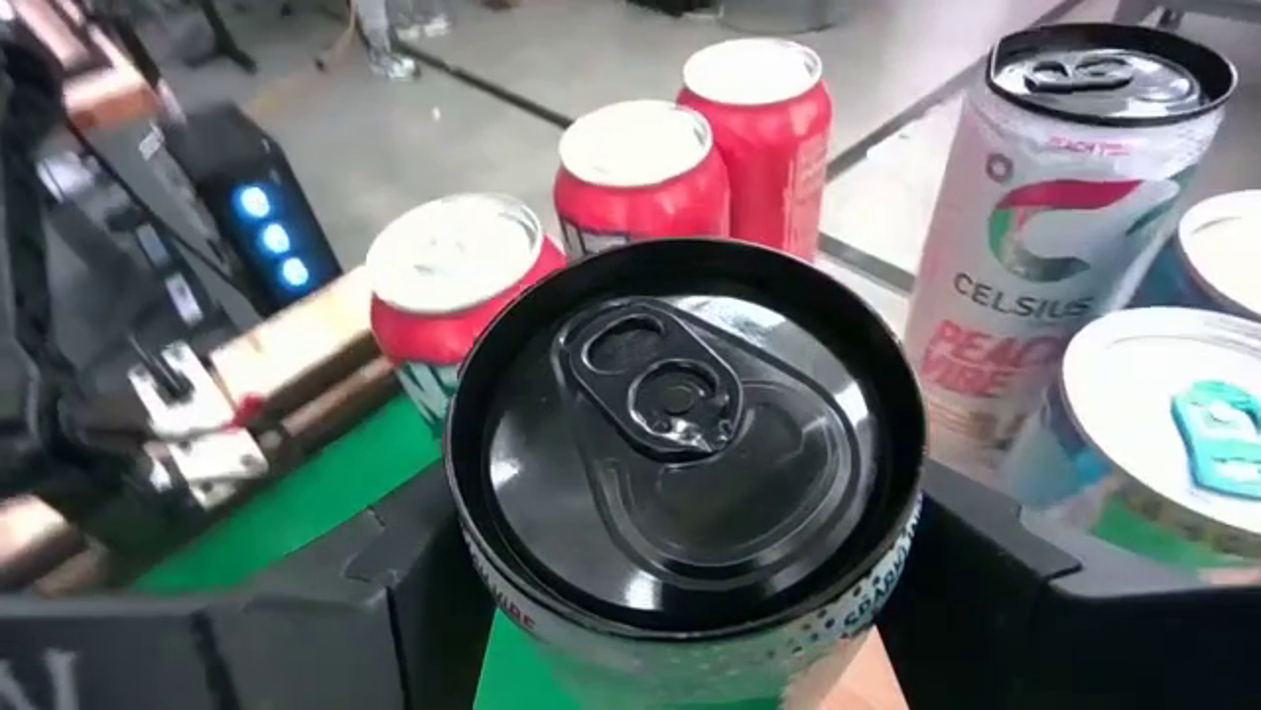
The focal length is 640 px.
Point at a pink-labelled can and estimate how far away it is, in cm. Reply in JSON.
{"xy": [462, 253], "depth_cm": 19.3}
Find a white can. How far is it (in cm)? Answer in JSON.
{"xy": [1092, 115], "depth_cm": 14.5}
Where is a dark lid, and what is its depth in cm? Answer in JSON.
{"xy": [1106, 75], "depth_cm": 15.7}
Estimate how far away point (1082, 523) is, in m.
0.12
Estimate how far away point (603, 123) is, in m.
0.24
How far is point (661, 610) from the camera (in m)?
0.07
